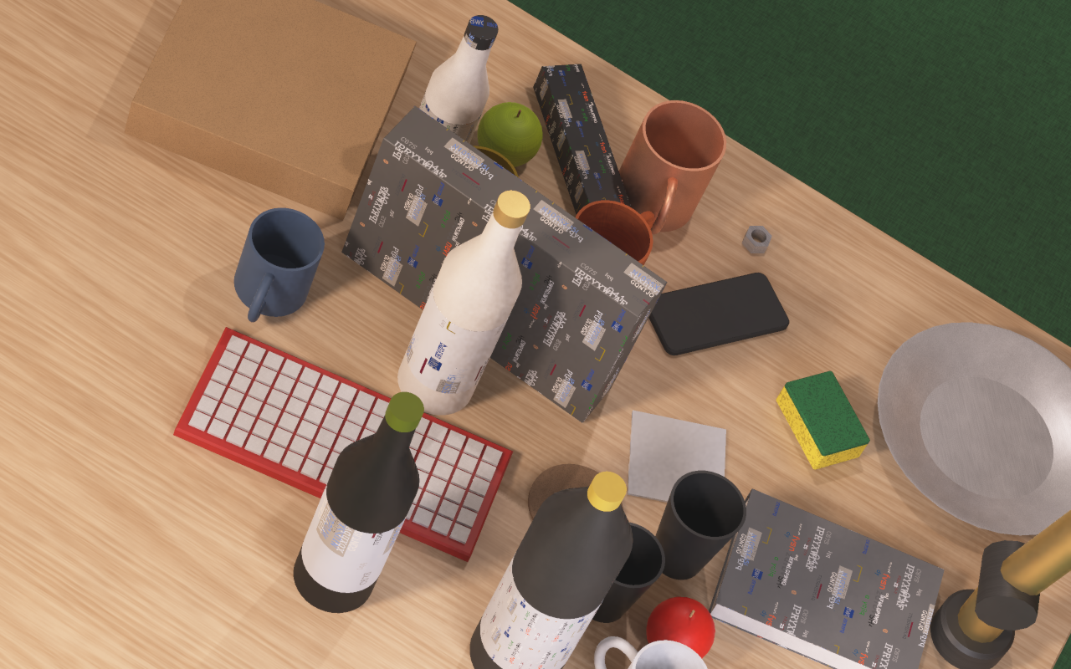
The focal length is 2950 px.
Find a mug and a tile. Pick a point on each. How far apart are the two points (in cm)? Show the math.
Mug: at (278, 263), depth ≈ 289.8 cm
Tile: at (670, 453), depth ≈ 289.8 cm
Difference across the image ≈ 42.9 cm
Depth difference = 289.8 − 289.8 = 0.0 cm
Distance = √(difference across the image² + depth difference²) = √(42.9² + 0.0²) = 42.9 cm
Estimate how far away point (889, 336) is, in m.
3.055
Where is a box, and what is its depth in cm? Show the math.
Position in the image: (578, 136)
Edge pixels: (554, 148), (604, 130)
Size in the image = √((604 − 554)² + (148 − 130)²) = 53 px
True size ≈ 5.5 cm
Depth = focal length × true size / size in the image = 2950 × 5.5 / 53 = 306.1 cm
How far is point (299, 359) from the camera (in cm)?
283.1
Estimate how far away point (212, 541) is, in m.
2.712
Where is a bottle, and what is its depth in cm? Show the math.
Position in the image: (466, 313)
Edge pixels: (434, 285), (507, 318)
Size in the image = √((507 − 434)² + (318 − 285)²) = 80 px
True size ≈ 7.3 cm
Depth = focal length × true size / size in the image = 2950 × 7.3 / 80 = 269.2 cm
